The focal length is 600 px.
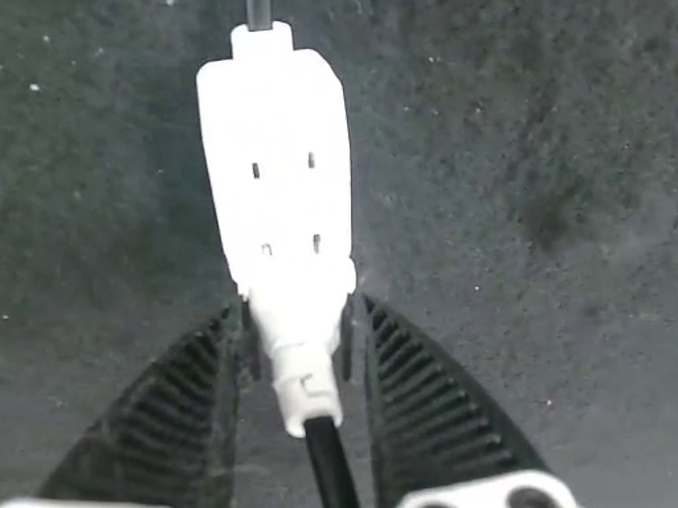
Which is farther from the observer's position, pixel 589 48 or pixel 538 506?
pixel 589 48

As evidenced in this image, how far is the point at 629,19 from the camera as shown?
0.142 m

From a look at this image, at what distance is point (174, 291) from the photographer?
0.528 ft

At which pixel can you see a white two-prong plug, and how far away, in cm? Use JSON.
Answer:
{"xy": [302, 348], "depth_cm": 11.9}

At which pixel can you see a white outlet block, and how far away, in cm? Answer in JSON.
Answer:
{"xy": [277, 159], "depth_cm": 11.7}

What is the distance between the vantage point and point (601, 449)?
25.7cm

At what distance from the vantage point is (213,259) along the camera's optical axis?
0.157 m

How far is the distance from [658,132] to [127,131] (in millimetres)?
138

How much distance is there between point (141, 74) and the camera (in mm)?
126

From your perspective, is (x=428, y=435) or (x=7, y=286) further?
(x=7, y=286)

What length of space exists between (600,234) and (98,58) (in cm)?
14.5

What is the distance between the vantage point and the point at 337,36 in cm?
13.0

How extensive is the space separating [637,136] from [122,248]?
5.47 inches

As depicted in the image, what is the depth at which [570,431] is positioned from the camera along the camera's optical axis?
0.801 feet

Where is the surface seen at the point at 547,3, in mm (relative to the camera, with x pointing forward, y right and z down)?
(136, 47, -57)

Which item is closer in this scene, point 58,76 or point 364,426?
point 58,76

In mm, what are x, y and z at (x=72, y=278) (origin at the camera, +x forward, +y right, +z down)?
(152, -67, 6)

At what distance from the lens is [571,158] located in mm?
163

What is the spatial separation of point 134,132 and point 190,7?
3.0 cm
